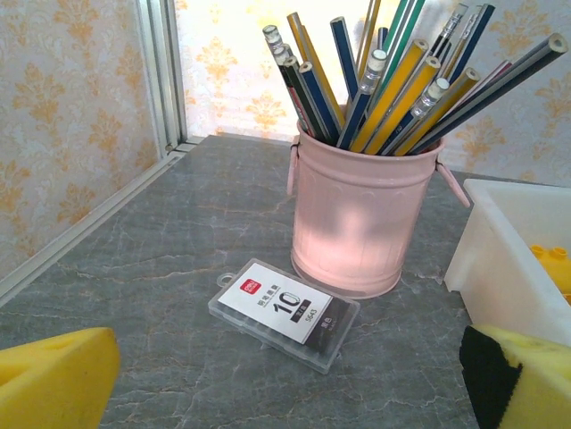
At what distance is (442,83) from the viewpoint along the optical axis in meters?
0.146

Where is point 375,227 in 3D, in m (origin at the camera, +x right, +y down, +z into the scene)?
(0.060, 0.008, 0.223)

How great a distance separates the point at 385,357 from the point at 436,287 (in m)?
0.083

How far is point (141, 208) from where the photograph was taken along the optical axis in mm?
345

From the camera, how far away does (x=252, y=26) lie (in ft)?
1.460

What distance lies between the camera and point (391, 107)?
0.552 ft

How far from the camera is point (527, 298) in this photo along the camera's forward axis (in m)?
0.171

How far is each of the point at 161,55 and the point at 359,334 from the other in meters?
0.425

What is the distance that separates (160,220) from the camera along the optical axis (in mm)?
331

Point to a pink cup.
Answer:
(360, 223)

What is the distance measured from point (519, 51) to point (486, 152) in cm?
11.9

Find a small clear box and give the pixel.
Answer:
(283, 314)

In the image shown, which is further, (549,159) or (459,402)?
(549,159)

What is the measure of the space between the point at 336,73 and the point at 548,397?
441mm

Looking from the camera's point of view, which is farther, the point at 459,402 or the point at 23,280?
the point at 23,280

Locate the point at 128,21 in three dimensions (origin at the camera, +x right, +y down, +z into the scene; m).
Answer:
(-0.184, -0.233, 0.420)

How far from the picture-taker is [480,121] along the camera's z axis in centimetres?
43.3

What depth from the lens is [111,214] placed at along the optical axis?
0.334 metres

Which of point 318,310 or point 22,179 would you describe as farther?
point 22,179
